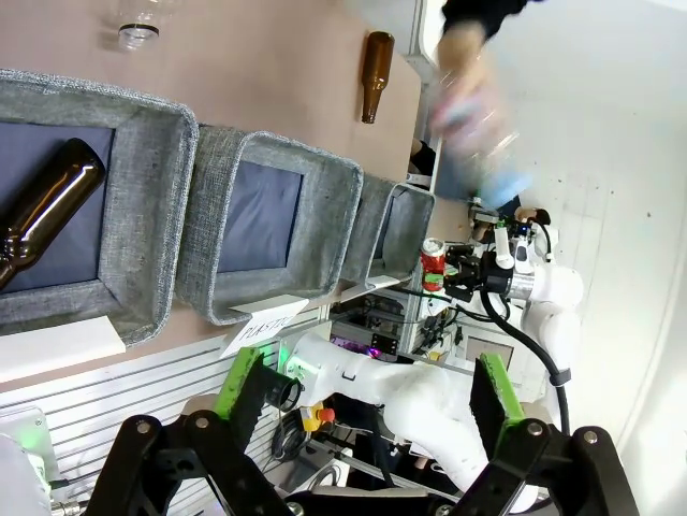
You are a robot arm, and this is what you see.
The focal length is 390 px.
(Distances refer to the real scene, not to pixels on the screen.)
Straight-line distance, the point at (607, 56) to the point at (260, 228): 3.60 meters.
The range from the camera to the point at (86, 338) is 0.29 meters.
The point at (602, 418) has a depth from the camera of 3.25 meters.
